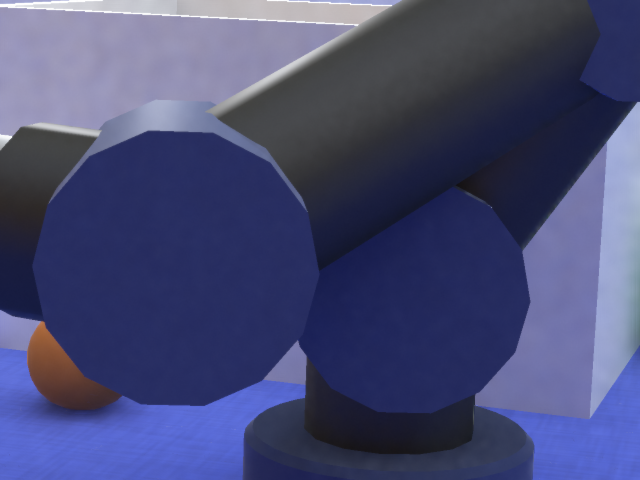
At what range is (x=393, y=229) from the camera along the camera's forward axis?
75.8cm

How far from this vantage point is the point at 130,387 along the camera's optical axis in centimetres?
65.4

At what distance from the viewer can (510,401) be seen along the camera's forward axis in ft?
3.302

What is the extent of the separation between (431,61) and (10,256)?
0.629ft

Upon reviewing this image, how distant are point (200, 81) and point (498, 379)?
0.832ft

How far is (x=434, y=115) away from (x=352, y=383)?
0.440ft

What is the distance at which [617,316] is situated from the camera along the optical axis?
1.065 metres

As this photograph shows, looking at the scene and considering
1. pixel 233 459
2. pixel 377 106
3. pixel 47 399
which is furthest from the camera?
pixel 47 399

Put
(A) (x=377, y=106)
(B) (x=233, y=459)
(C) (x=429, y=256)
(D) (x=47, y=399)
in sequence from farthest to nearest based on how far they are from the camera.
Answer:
(D) (x=47, y=399) → (B) (x=233, y=459) → (C) (x=429, y=256) → (A) (x=377, y=106)

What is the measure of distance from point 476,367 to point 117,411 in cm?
27.8

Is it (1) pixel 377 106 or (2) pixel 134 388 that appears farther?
(1) pixel 377 106

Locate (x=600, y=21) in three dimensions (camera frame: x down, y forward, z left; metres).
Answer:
(-0.096, 0.748, -0.123)

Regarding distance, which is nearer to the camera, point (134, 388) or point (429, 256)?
point (134, 388)

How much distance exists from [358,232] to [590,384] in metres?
0.324

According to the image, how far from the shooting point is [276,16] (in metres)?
1.322

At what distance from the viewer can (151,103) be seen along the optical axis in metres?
0.742

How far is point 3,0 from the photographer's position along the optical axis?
486.7 centimetres

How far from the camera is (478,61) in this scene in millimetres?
722

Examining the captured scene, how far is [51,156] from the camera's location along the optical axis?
2.260 ft

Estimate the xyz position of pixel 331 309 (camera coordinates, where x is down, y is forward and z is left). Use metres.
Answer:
(0.031, 0.763, -0.005)

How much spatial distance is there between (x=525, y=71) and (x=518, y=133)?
0.030 metres

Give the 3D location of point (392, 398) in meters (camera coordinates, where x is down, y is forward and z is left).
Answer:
(0.072, 0.772, -0.033)
